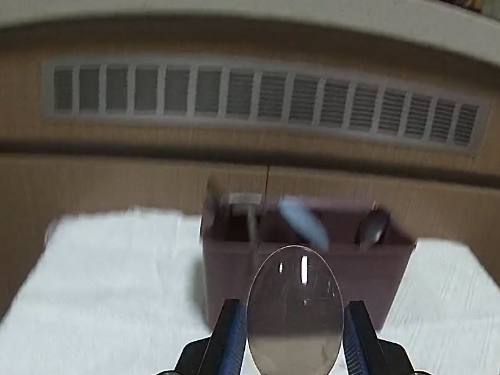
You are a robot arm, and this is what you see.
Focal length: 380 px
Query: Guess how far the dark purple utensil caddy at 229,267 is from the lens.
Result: 29.7 centimeters
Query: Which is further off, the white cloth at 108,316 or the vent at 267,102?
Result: the vent
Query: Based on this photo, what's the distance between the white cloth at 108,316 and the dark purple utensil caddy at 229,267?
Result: 14.6 centimeters
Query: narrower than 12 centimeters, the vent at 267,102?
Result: yes
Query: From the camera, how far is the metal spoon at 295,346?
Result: 10.9 centimeters
